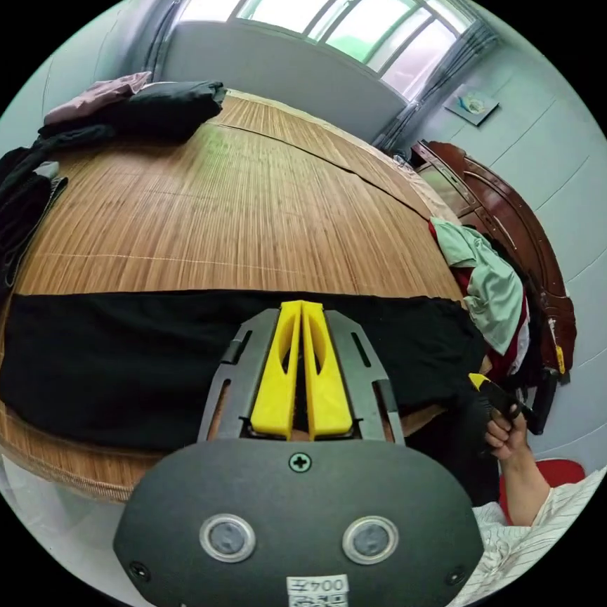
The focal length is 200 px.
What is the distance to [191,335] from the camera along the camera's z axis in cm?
18.3

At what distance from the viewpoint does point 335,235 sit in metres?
0.40

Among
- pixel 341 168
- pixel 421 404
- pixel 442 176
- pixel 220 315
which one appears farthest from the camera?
pixel 442 176

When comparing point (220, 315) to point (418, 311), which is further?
point (418, 311)

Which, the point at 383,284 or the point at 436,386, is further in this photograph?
the point at 383,284

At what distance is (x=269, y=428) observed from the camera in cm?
5.8

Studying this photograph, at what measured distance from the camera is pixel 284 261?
0.30 m

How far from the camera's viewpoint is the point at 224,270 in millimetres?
245

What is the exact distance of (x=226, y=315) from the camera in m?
0.21

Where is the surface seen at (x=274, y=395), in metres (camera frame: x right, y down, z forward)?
(-0.011, 0.034, 0.068)

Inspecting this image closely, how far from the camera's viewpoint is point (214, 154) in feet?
1.18

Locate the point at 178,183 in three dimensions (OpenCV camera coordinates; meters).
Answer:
(-0.224, -0.220, 0.279)

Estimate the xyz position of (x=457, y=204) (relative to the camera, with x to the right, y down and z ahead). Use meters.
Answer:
(1.303, -0.842, 1.267)

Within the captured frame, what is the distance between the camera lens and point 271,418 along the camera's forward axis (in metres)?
0.06

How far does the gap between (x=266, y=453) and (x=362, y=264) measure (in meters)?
0.39

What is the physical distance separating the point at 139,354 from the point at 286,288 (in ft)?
0.65

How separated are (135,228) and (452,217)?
1.81 meters

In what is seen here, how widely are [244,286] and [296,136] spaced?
2.544 ft

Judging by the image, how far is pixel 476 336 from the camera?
51.7 centimetres

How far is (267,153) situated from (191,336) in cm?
52.9

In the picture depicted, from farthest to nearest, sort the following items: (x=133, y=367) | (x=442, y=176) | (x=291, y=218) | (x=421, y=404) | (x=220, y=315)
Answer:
(x=442, y=176)
(x=291, y=218)
(x=421, y=404)
(x=220, y=315)
(x=133, y=367)

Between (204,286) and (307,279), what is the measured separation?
0.15 meters

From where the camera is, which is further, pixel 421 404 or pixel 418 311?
pixel 418 311
